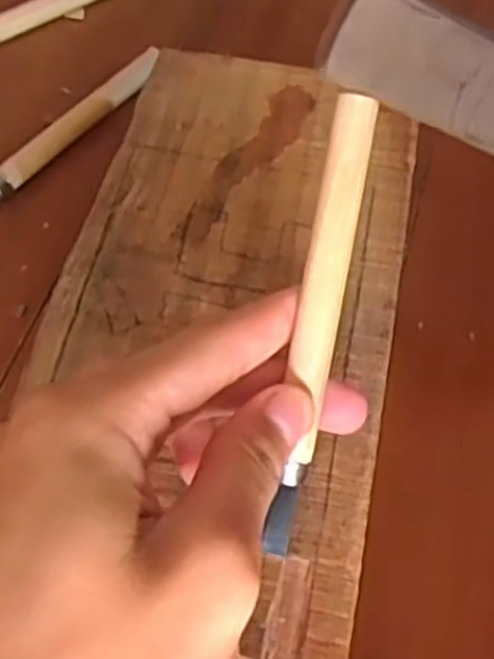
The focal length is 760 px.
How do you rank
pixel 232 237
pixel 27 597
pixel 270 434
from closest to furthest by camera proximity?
1. pixel 27 597
2. pixel 270 434
3. pixel 232 237

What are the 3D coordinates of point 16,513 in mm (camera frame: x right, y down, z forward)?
(-43, 35, 143)

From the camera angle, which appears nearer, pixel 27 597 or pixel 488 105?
pixel 27 597

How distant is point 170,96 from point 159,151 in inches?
1.22

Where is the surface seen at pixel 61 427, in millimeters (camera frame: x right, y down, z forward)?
(-38, 20, 155)

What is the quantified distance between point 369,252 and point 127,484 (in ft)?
0.472

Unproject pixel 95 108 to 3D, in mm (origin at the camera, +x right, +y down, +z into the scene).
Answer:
(-70, -102, 347)

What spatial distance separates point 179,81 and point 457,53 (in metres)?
0.148

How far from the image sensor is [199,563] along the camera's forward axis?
0.145 meters

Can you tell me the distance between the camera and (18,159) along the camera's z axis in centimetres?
32.9

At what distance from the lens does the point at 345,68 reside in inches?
7.54

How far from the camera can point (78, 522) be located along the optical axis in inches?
5.58

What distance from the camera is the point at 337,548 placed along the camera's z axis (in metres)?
0.214

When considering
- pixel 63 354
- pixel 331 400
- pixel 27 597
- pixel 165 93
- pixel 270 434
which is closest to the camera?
pixel 27 597

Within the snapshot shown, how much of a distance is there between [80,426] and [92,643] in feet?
0.139

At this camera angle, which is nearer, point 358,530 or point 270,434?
point 270,434

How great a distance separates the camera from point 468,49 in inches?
7.59

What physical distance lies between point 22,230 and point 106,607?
0.723ft

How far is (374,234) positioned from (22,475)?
0.536 feet

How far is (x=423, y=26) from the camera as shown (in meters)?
0.188

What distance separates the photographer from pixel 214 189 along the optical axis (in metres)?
0.280

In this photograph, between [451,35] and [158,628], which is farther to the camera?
[451,35]

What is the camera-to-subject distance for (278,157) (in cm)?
28.7
